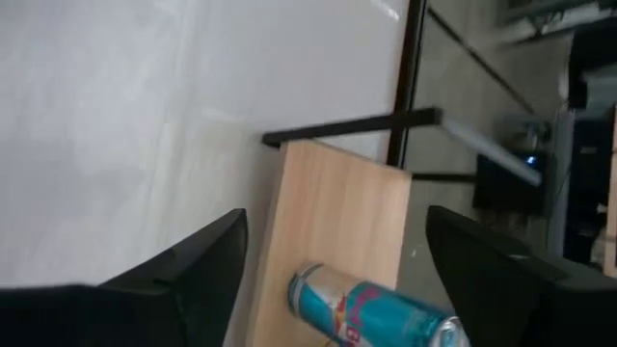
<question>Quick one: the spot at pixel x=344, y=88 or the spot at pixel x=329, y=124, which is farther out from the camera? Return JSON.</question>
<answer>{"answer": "spot at pixel x=344, y=88"}</answer>
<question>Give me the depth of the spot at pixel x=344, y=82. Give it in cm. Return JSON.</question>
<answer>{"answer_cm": 39}</answer>
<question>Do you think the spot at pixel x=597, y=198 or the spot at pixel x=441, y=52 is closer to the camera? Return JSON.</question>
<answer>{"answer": "spot at pixel x=441, y=52"}</answer>
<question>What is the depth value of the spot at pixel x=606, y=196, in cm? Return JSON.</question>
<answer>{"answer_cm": 254}</answer>
